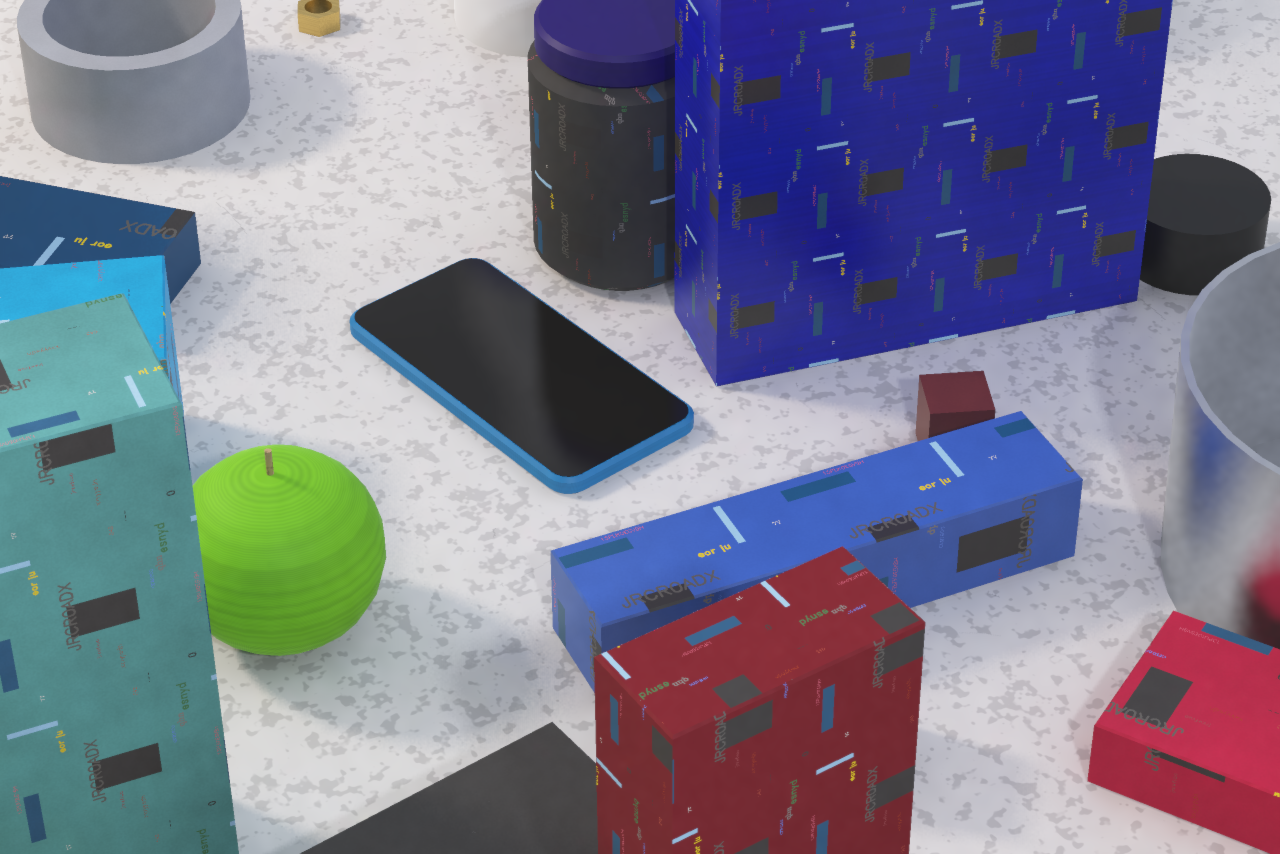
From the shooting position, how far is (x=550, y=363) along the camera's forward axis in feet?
3.923

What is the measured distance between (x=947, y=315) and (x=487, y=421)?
192 mm

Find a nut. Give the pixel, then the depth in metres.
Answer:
(318, 17), 1.401 metres

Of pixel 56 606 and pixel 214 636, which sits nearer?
pixel 56 606

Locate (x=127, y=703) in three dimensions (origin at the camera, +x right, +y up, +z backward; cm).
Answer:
(-15.5, -8.4, -91.4)

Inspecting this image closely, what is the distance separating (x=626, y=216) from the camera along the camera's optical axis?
121.8 cm

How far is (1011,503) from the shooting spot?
42.62 inches

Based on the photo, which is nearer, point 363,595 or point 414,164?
point 363,595

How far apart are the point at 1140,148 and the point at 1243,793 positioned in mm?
306

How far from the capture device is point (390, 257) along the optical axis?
126.8 cm

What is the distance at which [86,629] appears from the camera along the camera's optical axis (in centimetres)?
89.0

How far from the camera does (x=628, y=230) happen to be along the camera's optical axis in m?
1.222

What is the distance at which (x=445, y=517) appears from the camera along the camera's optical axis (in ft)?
3.723

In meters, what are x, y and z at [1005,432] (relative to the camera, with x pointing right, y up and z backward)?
(0.134, -0.002, -1.112)

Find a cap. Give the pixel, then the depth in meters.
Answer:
(1201, 220), 1.232 meters

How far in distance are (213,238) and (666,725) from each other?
55.0 cm

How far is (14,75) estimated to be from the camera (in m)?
1.382

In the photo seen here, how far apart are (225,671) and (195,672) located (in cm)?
15.2

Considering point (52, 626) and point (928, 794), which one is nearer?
point (52, 626)
